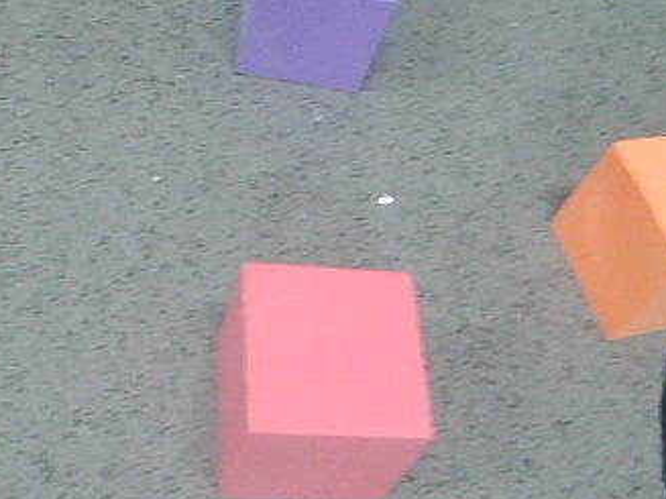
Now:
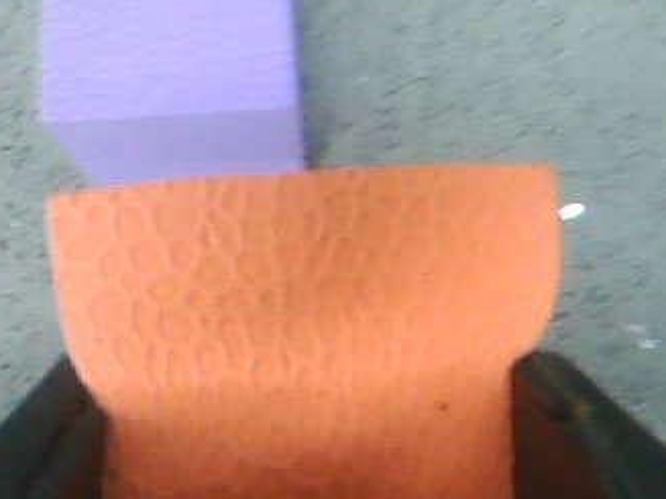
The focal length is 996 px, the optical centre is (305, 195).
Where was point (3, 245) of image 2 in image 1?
[169, 82]
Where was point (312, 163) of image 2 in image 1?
[361, 81]
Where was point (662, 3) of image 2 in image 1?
[556, 52]
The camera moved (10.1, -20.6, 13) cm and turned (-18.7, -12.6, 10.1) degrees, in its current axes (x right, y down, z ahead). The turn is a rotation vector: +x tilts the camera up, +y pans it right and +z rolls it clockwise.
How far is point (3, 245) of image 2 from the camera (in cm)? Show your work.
Same point in image 1: (169, 82)
Lens distortion: small
With the camera's turn undone = (169, 82) rotated by (18.7, 12.6, -10.1) degrees = (338, -261)
Disparity in y = -261 − 245 = -506 px
Pixels from centre = -261 − 195 = -456 px
Depth = (focal length × move down − pixels from centre × move ahead) / disparity = (996 × (-20.6) − (-456) × 13) / (-506) = (-20517.6 − (-5928)) / (-506) = -14589.6 / (-506) = 28.8 cm
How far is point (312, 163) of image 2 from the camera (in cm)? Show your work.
Same point in image 1: (361, 81)
Lens distortion: small
With the camera's turn undone = (361, 81) rotated by (18.7, 12.6, -10.1) degrees = (550, -316)
Disparity in y = -316 − 163 = -479 px
Pixels from centre = -316 − 195 = -511 px
Depth = (focal length × move down − pixels from centre × move ahead) / disparity = (996 × (-20.6) − (-511) × 13) / (-479) = (-20517.6 − (-6643)) / (-479) = -13874.6 / (-479) = 29.0 cm
